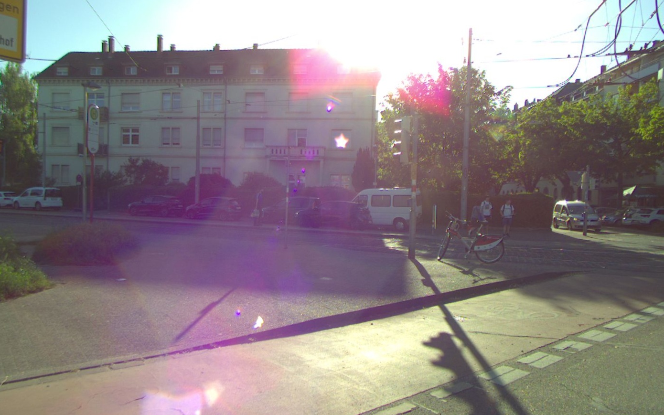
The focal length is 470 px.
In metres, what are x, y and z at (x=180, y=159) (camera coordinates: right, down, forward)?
(-15.59, -4.72, 47.49)

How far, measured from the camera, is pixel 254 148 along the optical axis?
47.3 metres

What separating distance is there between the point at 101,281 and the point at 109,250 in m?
2.52

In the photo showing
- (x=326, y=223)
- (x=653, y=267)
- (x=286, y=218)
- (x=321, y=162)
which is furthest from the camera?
(x=321, y=162)

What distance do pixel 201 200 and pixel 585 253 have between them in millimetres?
22073

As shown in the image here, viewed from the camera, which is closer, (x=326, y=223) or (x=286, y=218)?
(x=326, y=223)

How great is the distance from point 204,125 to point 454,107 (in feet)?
86.0

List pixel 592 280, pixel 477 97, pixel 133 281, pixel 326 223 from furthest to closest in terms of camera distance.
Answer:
1. pixel 477 97
2. pixel 326 223
3. pixel 592 280
4. pixel 133 281

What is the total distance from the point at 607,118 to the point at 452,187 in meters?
16.3

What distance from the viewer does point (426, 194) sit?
2787 cm

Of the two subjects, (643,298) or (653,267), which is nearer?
(643,298)

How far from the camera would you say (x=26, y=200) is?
35.7m

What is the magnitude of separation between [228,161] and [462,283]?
136 feet

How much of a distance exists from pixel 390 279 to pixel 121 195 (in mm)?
33259

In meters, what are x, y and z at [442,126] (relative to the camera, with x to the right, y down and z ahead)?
(6.62, -4.75, 29.75)

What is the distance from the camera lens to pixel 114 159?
156 ft

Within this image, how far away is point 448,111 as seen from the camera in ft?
99.4

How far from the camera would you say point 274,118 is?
47150 mm

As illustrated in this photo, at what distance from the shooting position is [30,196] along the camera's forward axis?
117ft

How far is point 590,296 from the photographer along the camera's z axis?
7933 mm

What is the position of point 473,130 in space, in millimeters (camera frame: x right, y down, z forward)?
(8878, -4720, 31244)

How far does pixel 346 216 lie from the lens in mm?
23183

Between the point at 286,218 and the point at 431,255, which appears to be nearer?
the point at 431,255
